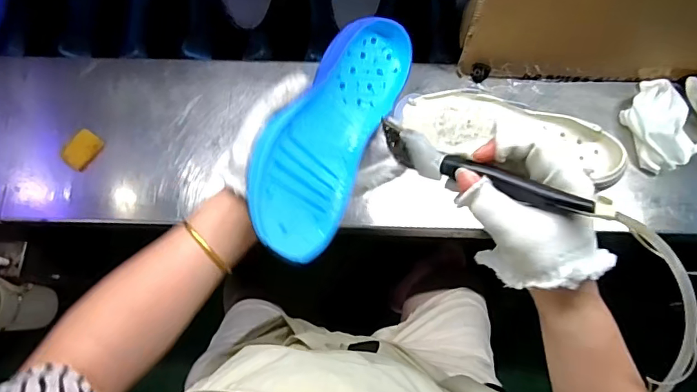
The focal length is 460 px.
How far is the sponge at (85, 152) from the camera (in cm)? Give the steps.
Opposite edges: (96, 134), (67, 165)
Physical size parallel to the image plane ≈ 5.5 cm
Size in pixels = √((96 − 67)² + (165 − 134)²) = 42 px
Depth = focal length × physical size / size in pixels = 460 × 5.5 / 42 = 60.2 cm
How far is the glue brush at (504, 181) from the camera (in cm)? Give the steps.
Opposite edges: (381, 125), (594, 212)
Physical size parallel to the image plane ≈ 15.8 cm
Size in pixels = √((594 − 381)² + (212 − 125)²) = 230 px
Depth = focal length × physical size / size in pixels = 460 × 15.8 / 230 = 31.6 cm
